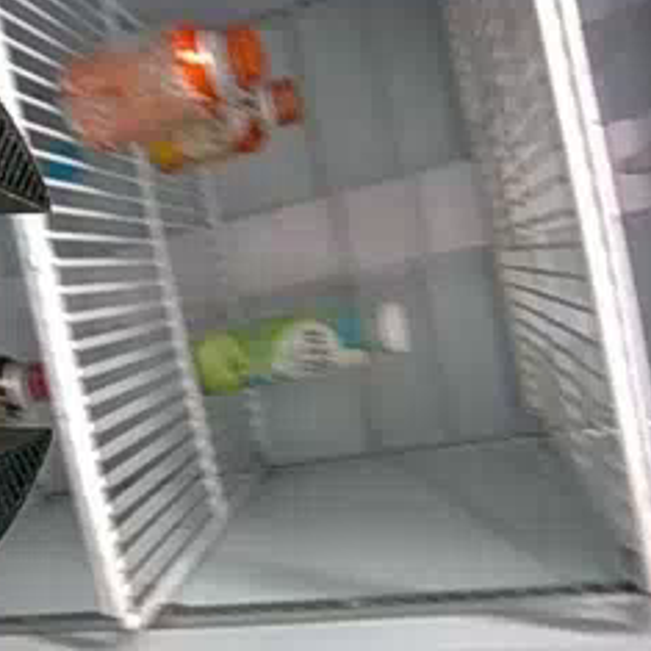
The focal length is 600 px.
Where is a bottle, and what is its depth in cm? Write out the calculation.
Location: (142, 90)
Opposite edges: (71, 113), (263, 51)
Apparent size = √((263 − 71)² + (113 − 51)²) = 202 px
Physical size ≈ 12.8 cm
Distance from the camera = focal length × physical size / apparent size = 600 × 12.8 / 202 = 38.0 cm
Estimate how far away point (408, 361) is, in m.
0.636
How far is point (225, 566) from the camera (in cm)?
43.9
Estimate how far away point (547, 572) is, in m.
0.340
